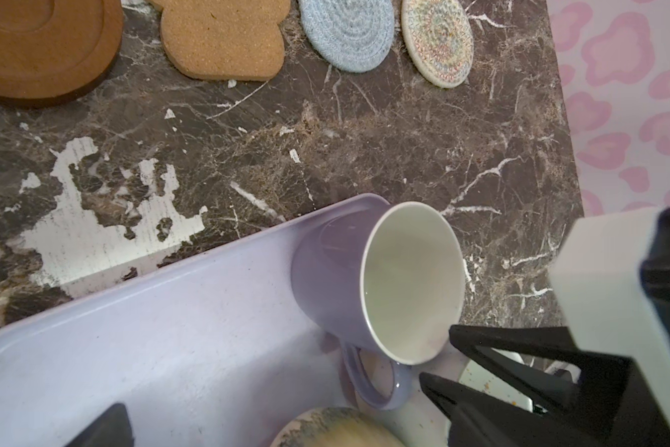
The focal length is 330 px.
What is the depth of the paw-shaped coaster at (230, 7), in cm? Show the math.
Physical span ≈ 10.0 cm
Opposite edges: (156, 7), (289, 7)
Span in pixels = 289 - 156 = 133 px
Distance from the camera = focal length * physical span / span in pixels = 330 * 10.0 / 133 = 24.8 cm
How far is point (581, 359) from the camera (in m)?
0.146
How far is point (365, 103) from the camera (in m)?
0.302
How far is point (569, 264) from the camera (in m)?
0.098
